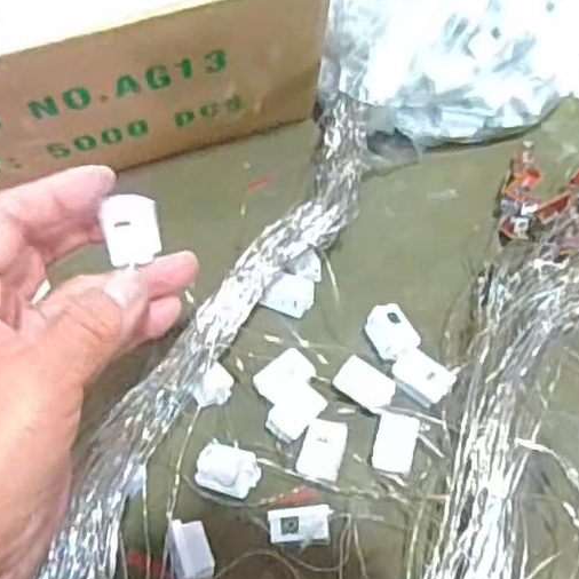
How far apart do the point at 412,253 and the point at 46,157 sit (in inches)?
8.22

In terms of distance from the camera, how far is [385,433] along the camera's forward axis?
0.35 meters

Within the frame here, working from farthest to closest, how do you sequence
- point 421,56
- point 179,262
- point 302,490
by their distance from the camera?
point 421,56 → point 302,490 → point 179,262

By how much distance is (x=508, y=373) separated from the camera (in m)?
0.34

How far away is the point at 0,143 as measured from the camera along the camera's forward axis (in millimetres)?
395

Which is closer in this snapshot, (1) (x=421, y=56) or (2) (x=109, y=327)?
(2) (x=109, y=327)

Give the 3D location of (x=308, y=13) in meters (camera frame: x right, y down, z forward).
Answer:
(0.009, -0.130, 0.363)

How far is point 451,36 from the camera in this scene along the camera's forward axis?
1.332ft

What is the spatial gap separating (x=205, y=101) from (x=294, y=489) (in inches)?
8.41

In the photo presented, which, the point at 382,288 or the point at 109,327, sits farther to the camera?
the point at 382,288

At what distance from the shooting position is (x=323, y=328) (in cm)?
39.2

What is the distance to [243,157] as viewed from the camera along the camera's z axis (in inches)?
18.30

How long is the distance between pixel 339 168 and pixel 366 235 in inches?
2.35

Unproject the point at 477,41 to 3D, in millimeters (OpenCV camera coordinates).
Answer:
(101, -132, 410)

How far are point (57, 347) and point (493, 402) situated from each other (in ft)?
0.61

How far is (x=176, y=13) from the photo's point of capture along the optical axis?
0.33 m

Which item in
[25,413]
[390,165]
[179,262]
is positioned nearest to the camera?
[25,413]

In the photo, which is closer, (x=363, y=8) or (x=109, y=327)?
(x=109, y=327)

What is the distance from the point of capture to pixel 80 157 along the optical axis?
16.94 inches

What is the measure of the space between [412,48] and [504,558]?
256mm

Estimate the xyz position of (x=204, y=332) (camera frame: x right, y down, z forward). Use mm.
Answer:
(-39, 20, 352)

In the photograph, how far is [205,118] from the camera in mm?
435

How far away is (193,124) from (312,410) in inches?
7.20
